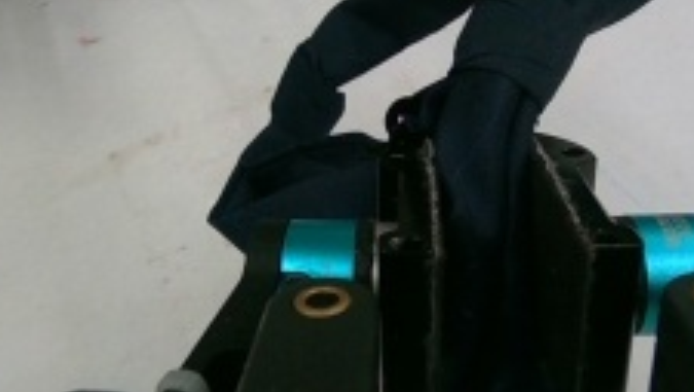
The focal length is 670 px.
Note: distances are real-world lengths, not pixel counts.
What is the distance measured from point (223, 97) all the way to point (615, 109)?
0.555 ft

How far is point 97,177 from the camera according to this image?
284 mm

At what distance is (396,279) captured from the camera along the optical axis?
3.09 inches

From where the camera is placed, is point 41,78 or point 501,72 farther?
point 41,78

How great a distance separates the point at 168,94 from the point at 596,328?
0.268 metres

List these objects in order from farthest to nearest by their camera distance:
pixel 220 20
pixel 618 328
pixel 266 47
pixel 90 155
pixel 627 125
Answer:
pixel 220 20, pixel 266 47, pixel 90 155, pixel 627 125, pixel 618 328

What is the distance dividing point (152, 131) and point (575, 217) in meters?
0.247

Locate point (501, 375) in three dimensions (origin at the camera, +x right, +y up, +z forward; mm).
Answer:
(21, -25, 92)

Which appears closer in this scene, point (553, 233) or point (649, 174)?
point (553, 233)

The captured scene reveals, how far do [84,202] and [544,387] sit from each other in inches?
8.97

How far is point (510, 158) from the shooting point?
0.090 meters

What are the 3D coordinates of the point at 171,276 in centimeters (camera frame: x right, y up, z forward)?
(-6.1, -2.8, 24.6)

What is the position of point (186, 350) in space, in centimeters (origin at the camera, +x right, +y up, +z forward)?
(-5.1, -5.0, 22.6)

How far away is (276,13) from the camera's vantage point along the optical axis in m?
0.340

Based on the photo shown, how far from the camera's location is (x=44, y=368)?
0.756 feet

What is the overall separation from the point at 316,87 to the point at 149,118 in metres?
0.184

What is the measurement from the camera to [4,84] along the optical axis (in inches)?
13.26

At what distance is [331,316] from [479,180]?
3.3cm

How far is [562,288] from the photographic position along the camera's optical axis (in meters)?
0.081

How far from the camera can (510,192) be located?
0.299 feet

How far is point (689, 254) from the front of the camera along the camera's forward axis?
76 millimetres

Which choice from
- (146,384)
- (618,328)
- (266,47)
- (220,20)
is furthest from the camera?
(220,20)

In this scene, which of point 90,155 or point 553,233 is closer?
point 553,233
